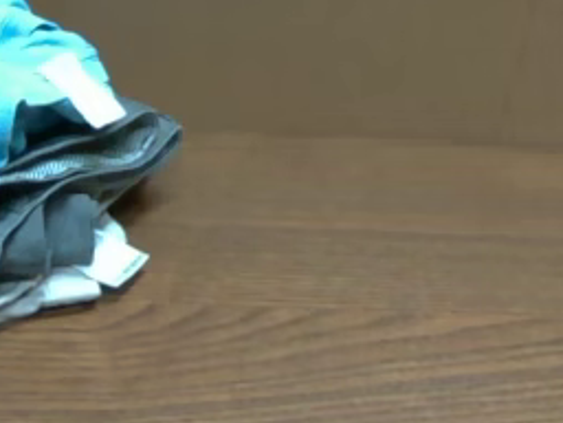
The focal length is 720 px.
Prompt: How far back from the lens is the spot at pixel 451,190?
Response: 21.6 inches

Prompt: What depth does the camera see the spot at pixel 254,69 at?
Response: 23.3 inches

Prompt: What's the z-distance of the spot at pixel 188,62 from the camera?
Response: 23.2 inches

